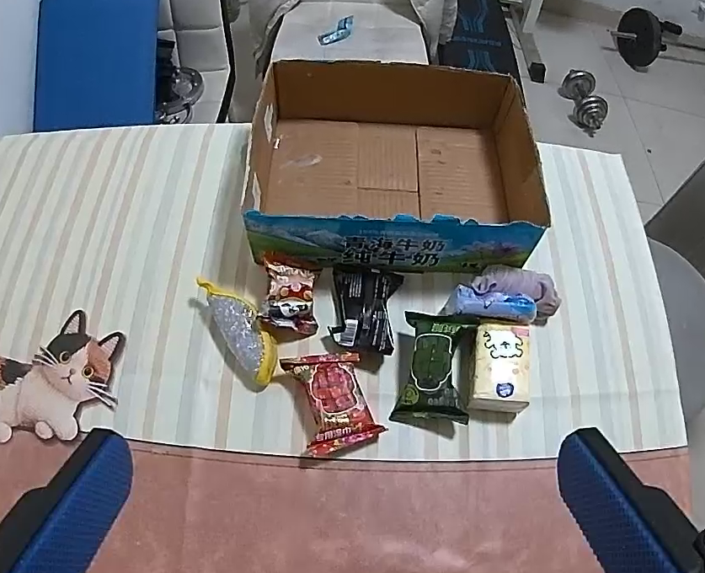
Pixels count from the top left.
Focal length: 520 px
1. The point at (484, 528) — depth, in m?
0.475 meters
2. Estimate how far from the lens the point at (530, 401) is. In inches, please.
21.3 inches
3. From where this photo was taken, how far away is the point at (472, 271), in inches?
23.7 inches
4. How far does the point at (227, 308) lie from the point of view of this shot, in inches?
21.0 inches
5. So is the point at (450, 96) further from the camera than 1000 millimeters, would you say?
no
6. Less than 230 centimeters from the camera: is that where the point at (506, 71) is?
yes
